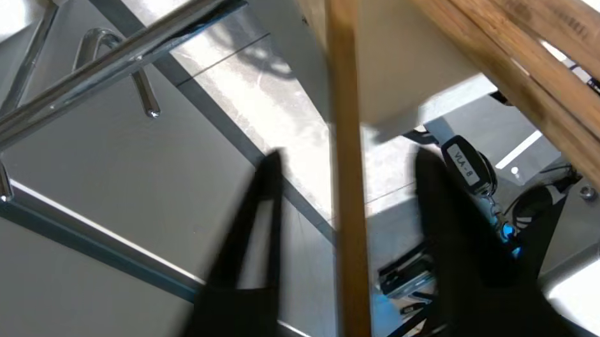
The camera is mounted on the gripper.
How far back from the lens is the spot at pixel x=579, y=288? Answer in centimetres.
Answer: 27.4 centimetres
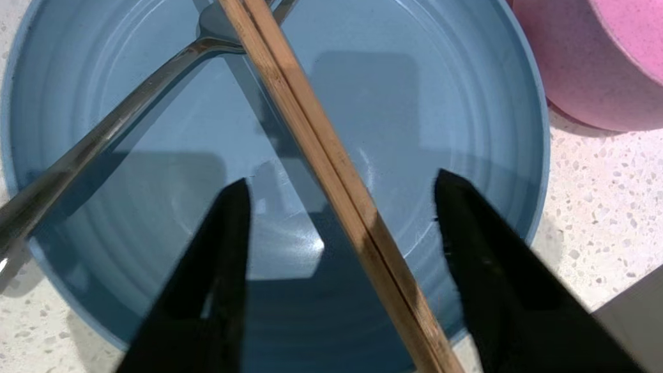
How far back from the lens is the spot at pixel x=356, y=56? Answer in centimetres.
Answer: 19.7 centimetres
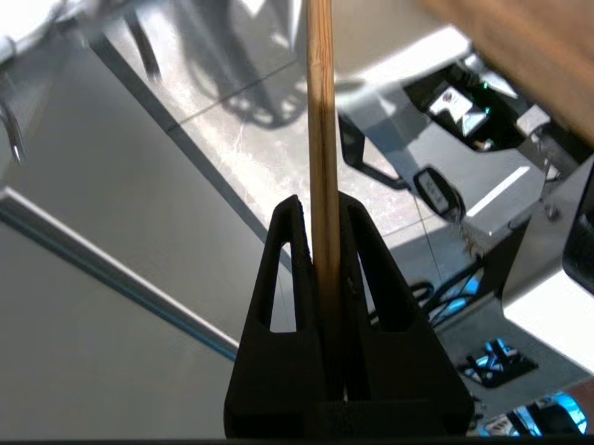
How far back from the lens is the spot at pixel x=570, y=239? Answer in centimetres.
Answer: 27.6 centimetres
